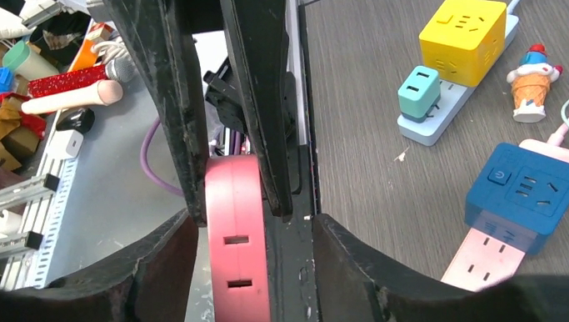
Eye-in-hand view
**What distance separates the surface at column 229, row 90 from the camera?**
The camera sees the surface at column 229, row 90 at a depth of 15.2 inches.

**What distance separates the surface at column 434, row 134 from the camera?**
The camera sees the surface at column 434, row 134 at a depth of 15.6 inches.

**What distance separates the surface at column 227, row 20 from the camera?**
The camera sees the surface at column 227, row 20 at a depth of 3.6 inches.

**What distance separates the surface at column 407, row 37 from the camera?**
The camera sees the surface at column 407, row 37 at a depth of 19.7 inches.

